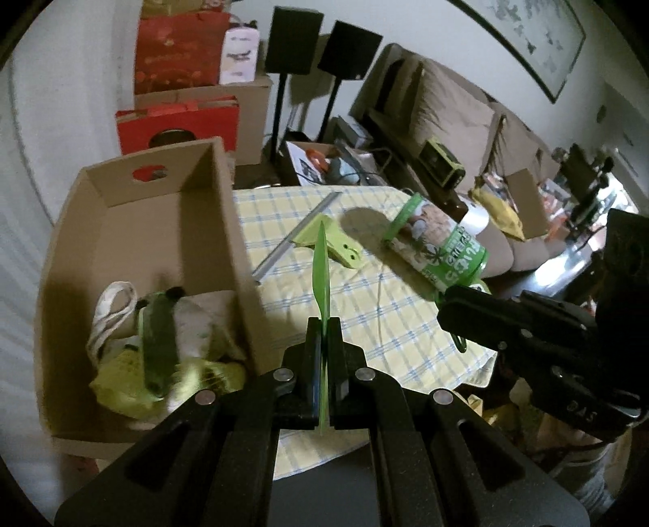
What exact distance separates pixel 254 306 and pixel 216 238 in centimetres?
17.9

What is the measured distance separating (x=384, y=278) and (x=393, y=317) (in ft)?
0.224

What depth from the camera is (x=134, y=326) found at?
0.702 ft

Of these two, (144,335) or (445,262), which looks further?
(445,262)

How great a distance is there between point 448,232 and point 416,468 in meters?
0.344

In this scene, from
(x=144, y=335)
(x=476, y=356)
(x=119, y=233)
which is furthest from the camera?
(x=476, y=356)

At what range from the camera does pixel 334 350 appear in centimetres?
9.5

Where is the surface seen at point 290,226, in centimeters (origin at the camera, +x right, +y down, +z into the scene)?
(-5.7, -6.6, 39.8)

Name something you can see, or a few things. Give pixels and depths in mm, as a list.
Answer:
- checked tablecloth (385, 324): 351 mm
- box (227, 211): 251 mm
- green snack bag (442, 247): 328 mm
- green dustpan (340, 247): 386 mm

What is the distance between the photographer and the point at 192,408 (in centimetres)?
5.9

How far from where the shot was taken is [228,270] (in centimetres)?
30.7

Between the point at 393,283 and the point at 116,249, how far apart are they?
42.6cm

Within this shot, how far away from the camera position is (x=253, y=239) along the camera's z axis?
355 mm

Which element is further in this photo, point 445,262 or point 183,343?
point 445,262

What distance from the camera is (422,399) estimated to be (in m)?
0.069

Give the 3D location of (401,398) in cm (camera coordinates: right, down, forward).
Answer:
(2.3, 3.9, 6.6)

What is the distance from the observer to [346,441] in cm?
23.2

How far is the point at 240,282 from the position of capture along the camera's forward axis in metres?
0.206
